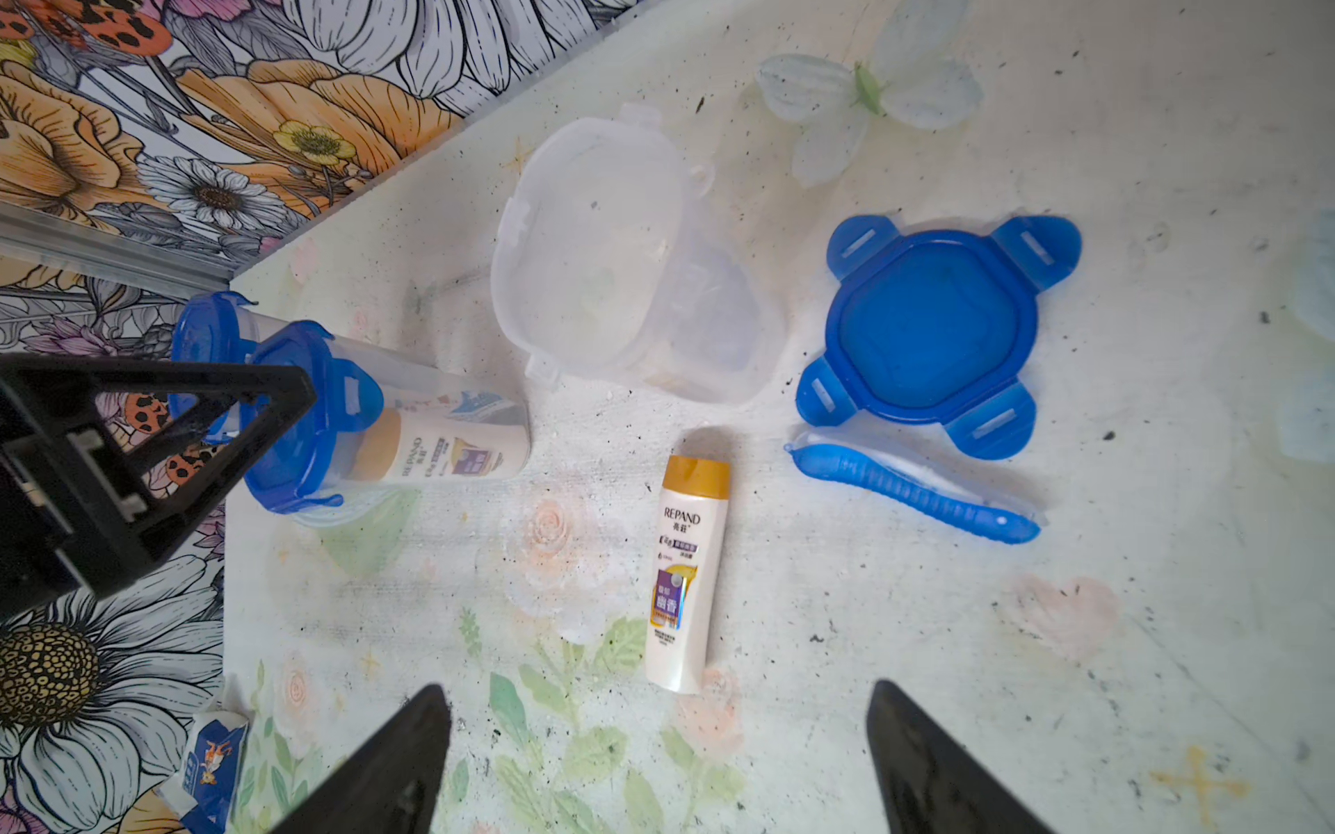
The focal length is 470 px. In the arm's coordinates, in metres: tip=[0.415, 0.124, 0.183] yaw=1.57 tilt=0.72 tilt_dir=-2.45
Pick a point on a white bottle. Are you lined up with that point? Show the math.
White bottle: pixel (692, 511)
Going straight down, the gripper lands at: (822, 560)
Error right in the image ~ -0.063 m
Error up in the image ~ 0.023 m
Image right, in the arm's axes = (cos(yaw), sin(yaw)) = (cos(1.57), sin(1.57)) = (0.001, 1.000)
Image up, in the arm's axes = (-sin(yaw), cos(yaw)) = (-1.000, 0.001)
Move = error right * image right + error up * image up = -0.063 * (0.001, 1.000) + 0.023 * (-1.000, 0.001) = (-0.023, -0.063) m
Target = tip + move = (0.415, 0.124) + (-0.023, -0.063) = (0.392, 0.061) m
Length of the move = sqrt((-0.023)**2 + (-0.063)**2) = 0.067 m
Lined up (within 0.02 m)? 0.067 >= 0.02, so no
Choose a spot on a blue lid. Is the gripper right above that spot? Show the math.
Blue lid: pixel (934, 311)
Going straight down, the gripper lands at: (822, 560)
Error right in the image ~ 0.055 m
Error up in the image ~ 0.115 m
Image right, in the arm's axes = (cos(yaw), sin(yaw)) = (cos(1.57), sin(1.57)) = (0.001, 1.000)
Image up, in the arm's axes = (-sin(yaw), cos(yaw)) = (-1.000, 0.001)
Move = error right * image right + error up * image up = 0.055 * (0.001, 1.000) + 0.115 * (-1.000, 0.001) = (-0.115, 0.055) m
Target = tip + move = (0.415, 0.124) + (-0.115, 0.055) = (0.300, 0.179) m
Length of the move = sqrt((-0.115)**2 + 0.055**2) = 0.127 m
Lined up (within 0.02 m)? 0.127 >= 0.02, so no
